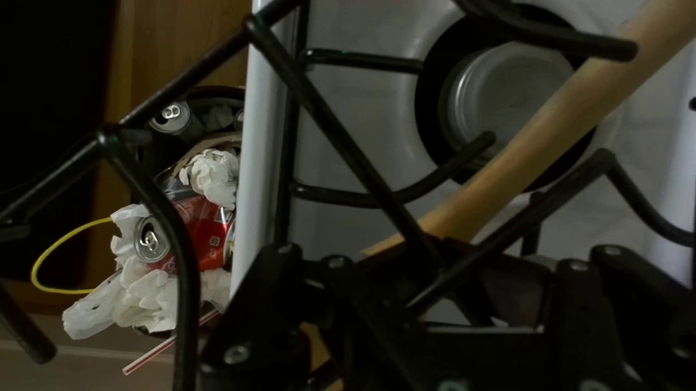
The nearer to the camera, of pixel (590, 321) and pixel (452, 272), is pixel (590, 321).
Depth comparison of pixel (159, 124) and pixel (626, 133): the farther is pixel (159, 124).
Along the viewing axis, pixel (282, 175) lies beyond pixel (465, 342) by 4.4 in.
